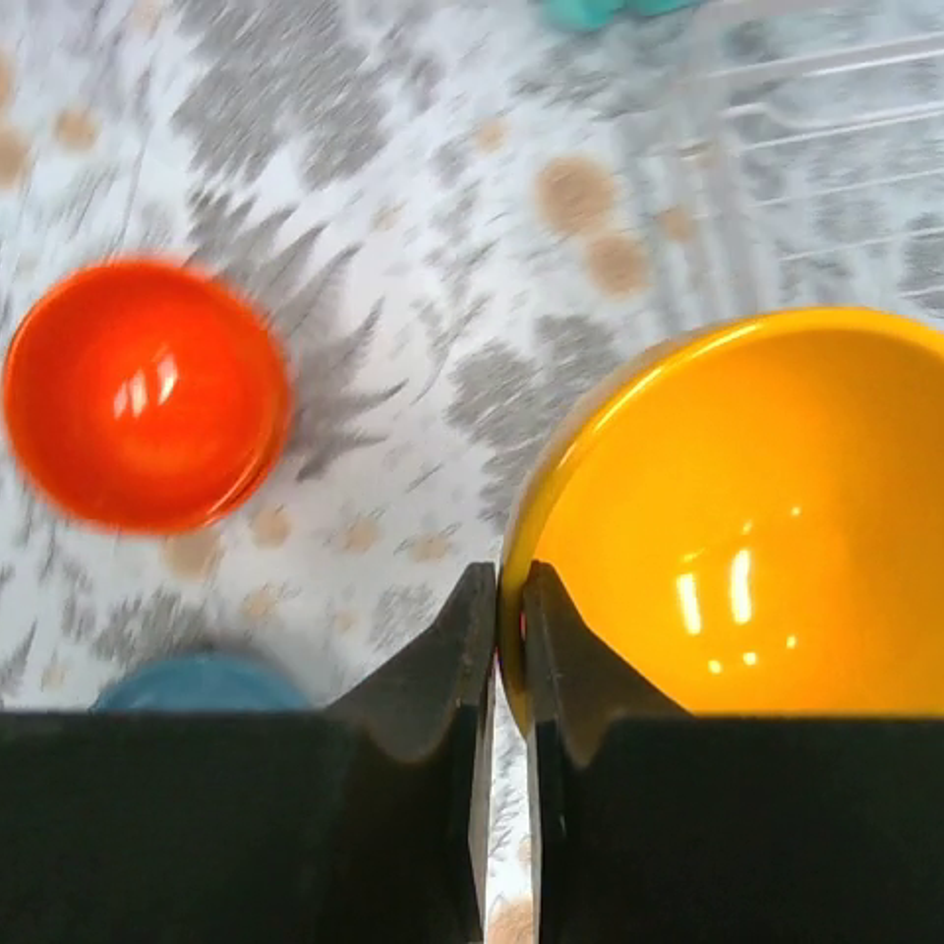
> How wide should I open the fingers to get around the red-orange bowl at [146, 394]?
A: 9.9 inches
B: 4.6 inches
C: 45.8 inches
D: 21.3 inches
B: 4.6 inches
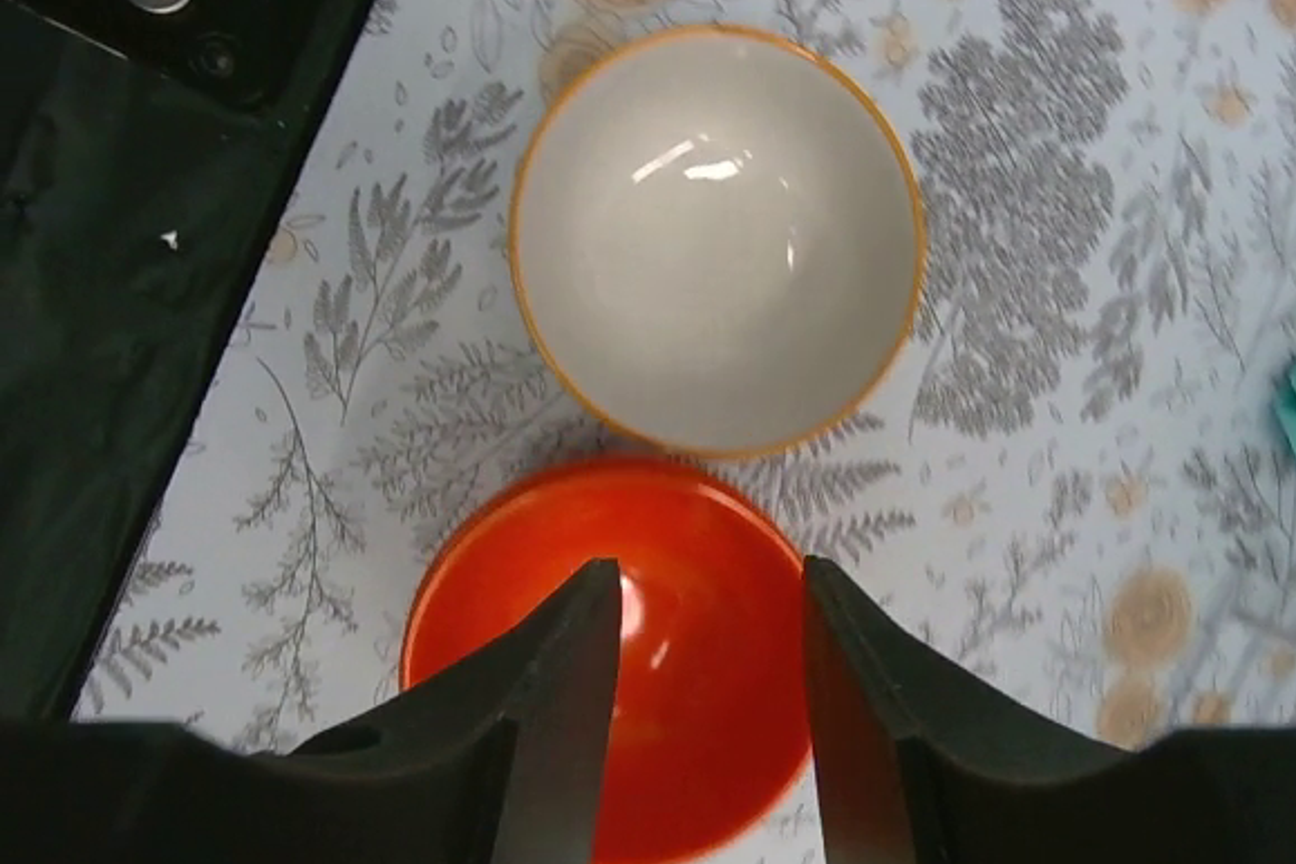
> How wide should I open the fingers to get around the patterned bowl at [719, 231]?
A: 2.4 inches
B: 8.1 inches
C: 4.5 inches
C: 4.5 inches
